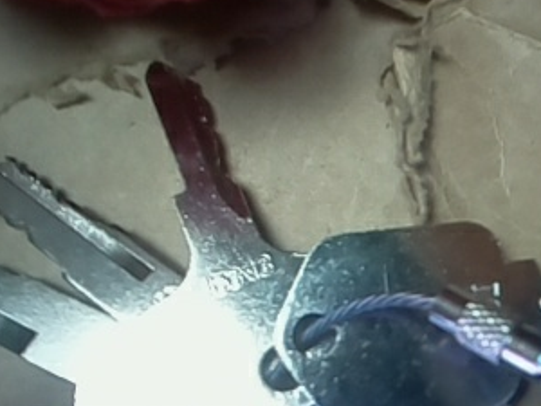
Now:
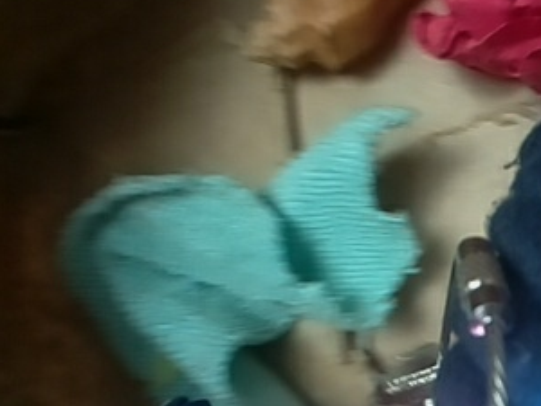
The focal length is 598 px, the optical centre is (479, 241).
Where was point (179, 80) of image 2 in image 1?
out of view
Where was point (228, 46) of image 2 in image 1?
out of view
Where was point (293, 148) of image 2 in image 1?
out of view
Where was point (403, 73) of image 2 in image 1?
out of view
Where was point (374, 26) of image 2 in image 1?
out of view
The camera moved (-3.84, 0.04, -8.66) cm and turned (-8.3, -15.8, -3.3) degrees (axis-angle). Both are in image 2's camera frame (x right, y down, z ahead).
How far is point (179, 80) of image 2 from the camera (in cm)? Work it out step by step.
In image 1: out of view, so can't triangulate
Depth ≈ 18.9 cm
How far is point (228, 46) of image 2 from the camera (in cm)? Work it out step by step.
In image 1: out of view, so can't triangulate
Depth ≈ 18.6 cm
